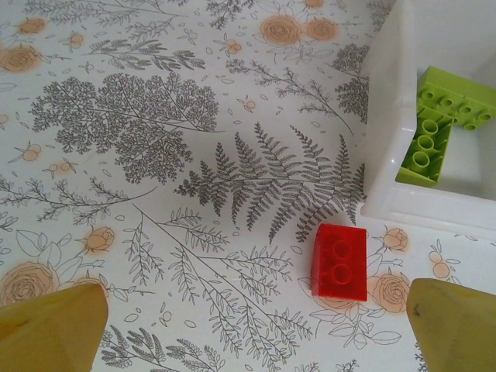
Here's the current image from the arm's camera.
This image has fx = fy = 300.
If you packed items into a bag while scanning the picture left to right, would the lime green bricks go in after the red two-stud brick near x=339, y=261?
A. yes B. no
A
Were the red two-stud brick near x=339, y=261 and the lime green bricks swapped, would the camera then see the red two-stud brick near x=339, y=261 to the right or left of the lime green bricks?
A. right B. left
A
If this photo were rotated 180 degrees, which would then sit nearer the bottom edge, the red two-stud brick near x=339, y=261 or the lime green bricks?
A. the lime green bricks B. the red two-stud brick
A
